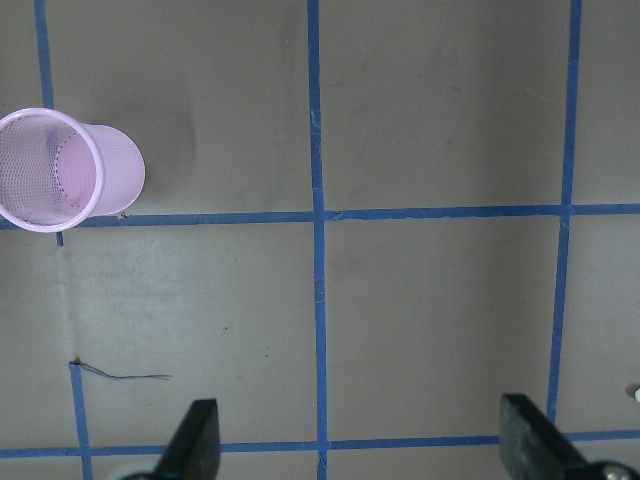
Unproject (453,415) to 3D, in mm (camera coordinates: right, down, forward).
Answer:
(136, 181, 480)

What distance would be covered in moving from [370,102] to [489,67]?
0.113 metres

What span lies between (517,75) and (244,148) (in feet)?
0.852

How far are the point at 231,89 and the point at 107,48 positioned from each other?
116mm

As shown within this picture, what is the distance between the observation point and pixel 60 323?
45.9 cm

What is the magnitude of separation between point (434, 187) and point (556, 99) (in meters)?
0.137

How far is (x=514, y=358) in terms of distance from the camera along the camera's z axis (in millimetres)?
471

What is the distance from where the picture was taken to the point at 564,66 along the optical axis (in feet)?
1.393

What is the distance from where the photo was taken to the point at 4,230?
44.3 cm

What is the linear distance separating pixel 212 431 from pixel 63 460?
1.485 feet

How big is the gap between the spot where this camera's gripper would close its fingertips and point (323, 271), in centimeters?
29.5

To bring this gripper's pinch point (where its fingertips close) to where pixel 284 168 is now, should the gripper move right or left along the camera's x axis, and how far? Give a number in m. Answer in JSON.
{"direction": "left", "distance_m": 0.047}

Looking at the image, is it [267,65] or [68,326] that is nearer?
[267,65]

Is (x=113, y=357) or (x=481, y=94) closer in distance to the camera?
(x=481, y=94)

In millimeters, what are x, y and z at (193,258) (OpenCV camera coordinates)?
(-124, 18, 449)

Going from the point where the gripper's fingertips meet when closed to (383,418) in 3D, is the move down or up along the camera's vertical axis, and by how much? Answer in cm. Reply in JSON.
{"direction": "down", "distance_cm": 12.6}

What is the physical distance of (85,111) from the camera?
42.6 cm

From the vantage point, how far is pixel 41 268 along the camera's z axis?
449 millimetres

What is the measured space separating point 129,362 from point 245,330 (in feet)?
0.399

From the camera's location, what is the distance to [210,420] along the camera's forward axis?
5.34 inches

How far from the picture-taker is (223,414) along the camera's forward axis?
477mm

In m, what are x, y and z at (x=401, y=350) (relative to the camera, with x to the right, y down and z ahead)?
(0.080, 0.111, 0.468)

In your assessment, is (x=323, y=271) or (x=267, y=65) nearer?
(x=267, y=65)

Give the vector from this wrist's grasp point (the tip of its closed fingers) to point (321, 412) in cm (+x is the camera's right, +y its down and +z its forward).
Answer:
(-1.2, 11.9, 31.8)

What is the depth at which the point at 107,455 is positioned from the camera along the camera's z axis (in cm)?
48.3
